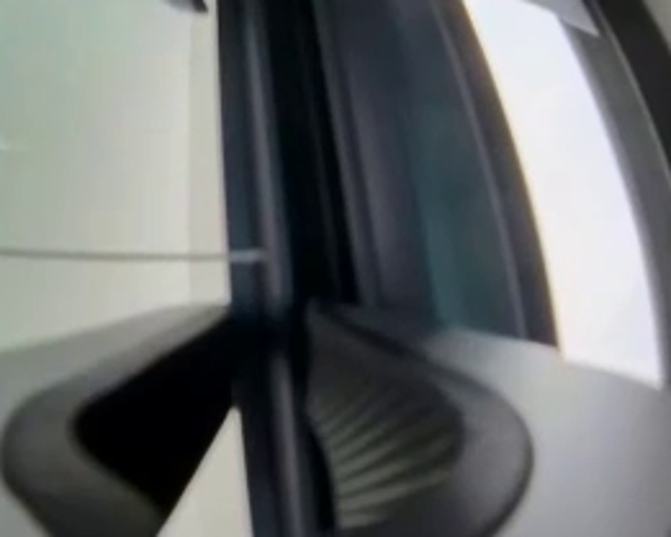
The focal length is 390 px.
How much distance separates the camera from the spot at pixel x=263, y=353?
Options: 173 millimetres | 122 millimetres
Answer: 122 millimetres
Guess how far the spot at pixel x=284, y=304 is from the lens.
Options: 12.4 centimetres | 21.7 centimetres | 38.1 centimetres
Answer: 12.4 centimetres
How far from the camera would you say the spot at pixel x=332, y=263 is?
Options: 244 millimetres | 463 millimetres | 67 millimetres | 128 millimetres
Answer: 128 millimetres
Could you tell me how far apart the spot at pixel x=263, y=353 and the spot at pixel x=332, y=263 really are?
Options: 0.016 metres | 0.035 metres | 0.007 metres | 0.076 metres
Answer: 0.035 metres
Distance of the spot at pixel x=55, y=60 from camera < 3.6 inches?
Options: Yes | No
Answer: No
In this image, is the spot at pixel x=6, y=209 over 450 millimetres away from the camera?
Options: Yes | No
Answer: No
